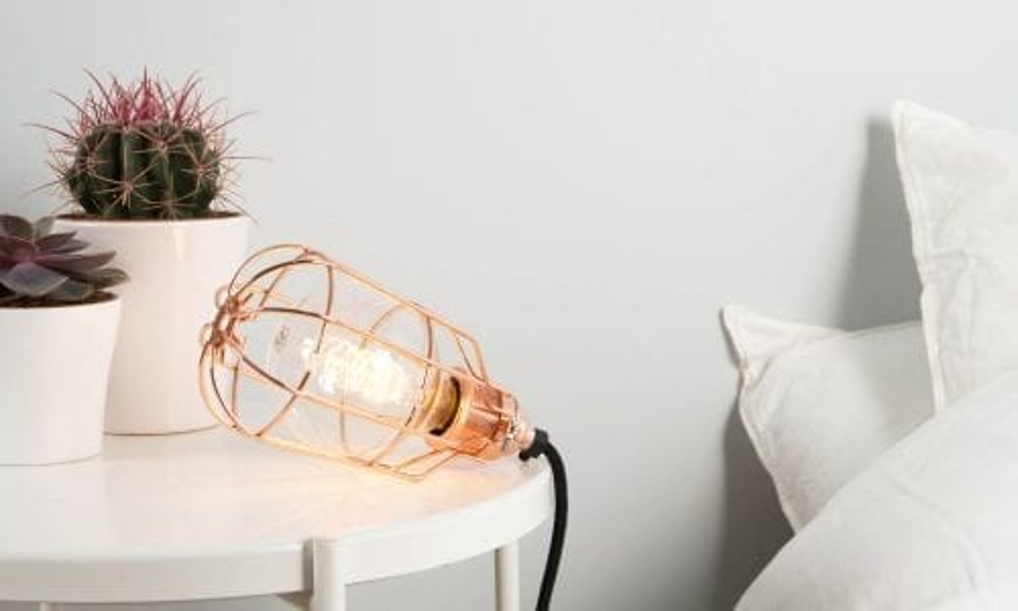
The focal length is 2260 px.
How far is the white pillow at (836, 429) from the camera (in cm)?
151.8
